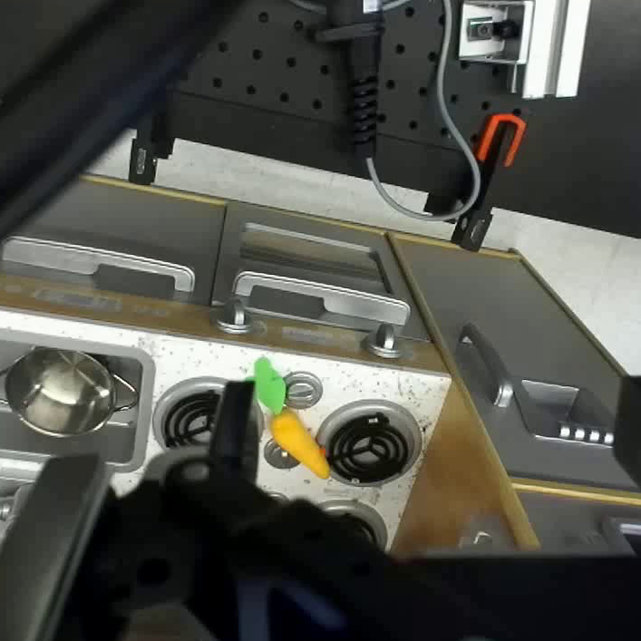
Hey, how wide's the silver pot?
12.9 cm
